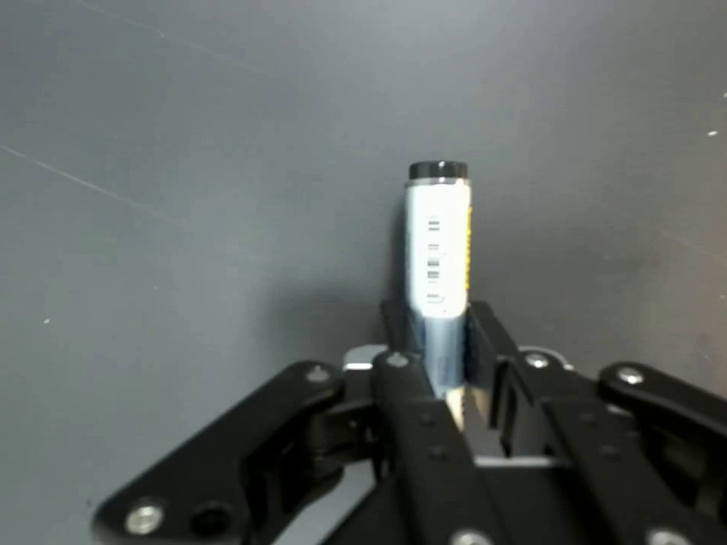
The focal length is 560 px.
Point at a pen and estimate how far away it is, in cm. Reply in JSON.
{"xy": [438, 243], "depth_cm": 15.9}
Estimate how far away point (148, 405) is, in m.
0.208
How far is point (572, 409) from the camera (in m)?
0.101
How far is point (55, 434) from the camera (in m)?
0.211
